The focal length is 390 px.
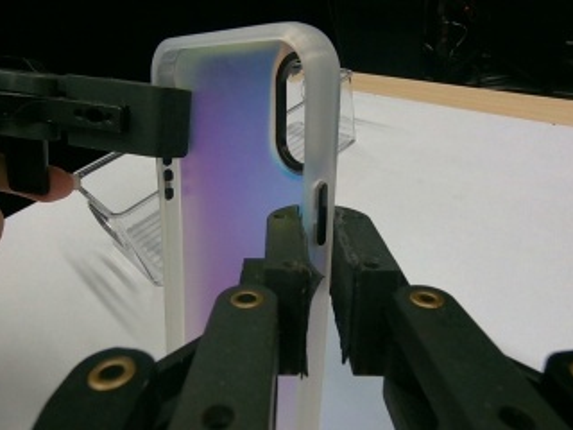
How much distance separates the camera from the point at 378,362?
7.6cm

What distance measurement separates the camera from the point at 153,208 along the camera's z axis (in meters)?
0.275

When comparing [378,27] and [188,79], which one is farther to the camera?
[378,27]

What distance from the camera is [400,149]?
1.257 feet

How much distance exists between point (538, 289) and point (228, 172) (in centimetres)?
21.6

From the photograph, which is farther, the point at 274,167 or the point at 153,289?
the point at 153,289

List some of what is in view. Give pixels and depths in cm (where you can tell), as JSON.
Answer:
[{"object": "clear box", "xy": [129, 226]}, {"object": "case", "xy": [233, 151], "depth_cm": 11.1}]

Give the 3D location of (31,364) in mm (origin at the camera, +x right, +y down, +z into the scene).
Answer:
(-175, 103, 263)

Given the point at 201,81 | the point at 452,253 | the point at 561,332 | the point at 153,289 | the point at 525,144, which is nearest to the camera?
the point at 201,81

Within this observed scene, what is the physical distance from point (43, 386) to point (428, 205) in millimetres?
303

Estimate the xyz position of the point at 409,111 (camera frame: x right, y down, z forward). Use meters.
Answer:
(0.138, -0.116, 0.439)

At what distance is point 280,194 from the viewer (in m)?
0.114

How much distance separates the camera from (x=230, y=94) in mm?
103

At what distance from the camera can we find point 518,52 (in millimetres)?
1655

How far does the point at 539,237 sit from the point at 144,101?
0.269m

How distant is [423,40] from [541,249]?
156.3cm

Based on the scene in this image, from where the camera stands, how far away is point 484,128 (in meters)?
0.384

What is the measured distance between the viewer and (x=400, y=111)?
443mm
